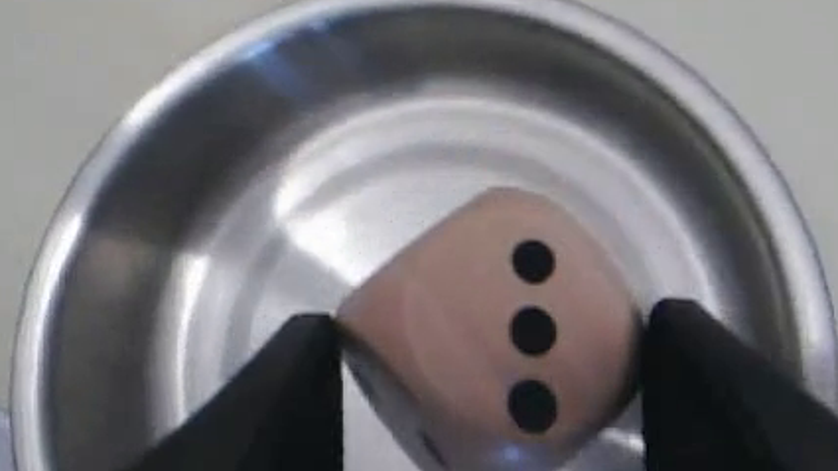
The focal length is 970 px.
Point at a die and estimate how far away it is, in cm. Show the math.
Position in the image: (497, 334)
Endpoints: (420, 238), (577, 448)
Size in pixels = sqrt((577 - 420)^2 + (448 - 238)^2) = 262 px
Physical size: about 3.0 cm
Distance from the camera = focal length * physical size / size in pixels = 970 * 3.0 / 262 = 11.1 cm
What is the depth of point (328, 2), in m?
0.23
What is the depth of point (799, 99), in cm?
24.8
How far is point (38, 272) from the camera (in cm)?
22.6
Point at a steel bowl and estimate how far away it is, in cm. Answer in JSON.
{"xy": [340, 123], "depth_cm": 26.4}
